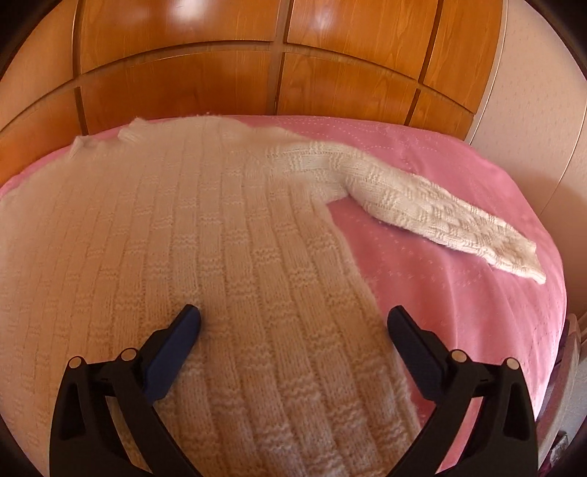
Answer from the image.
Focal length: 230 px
<question>Depth-wise, how much farther is point (209, 190) than point (218, 298)? No need to be exact.</question>
<answer>0.05 meters</answer>
<question>How far is point (368, 240) from me, looking through this camera? No need to be exact.</question>
<answer>0.18 meters</answer>
<question>What's the straight distance from point (419, 215) over to point (218, 298)? No need to be exact.</question>
<answer>0.18 meters</answer>
<question>What's the range from the camera to point (312, 195)? No need to be exact.</question>
<answer>0.19 meters</answer>
<question>Next, the distance between point (368, 240) and point (209, 190). No need to be exact.</question>
<answer>0.13 meters</answer>
<question>What's the range from the camera to point (423, 257)? No need to be exact.</question>
<answer>0.17 meters</answer>
<question>Tell me the distance from the viewpoint to point (419, 215). No need to be exact.</question>
<answer>0.19 meters</answer>
